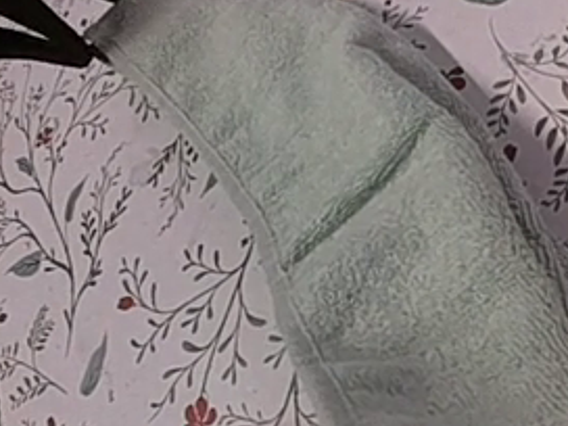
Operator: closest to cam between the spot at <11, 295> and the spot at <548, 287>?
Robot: It looks like the spot at <548, 287> is nearer.
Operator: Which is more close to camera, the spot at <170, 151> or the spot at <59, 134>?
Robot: The spot at <170, 151>, it seems.
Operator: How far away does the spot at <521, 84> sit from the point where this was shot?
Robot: The spot at <521, 84> sits about 263 mm away.
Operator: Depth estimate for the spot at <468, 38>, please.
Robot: Around 289 mm.
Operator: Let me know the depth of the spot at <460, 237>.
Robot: Depth: 223 mm.
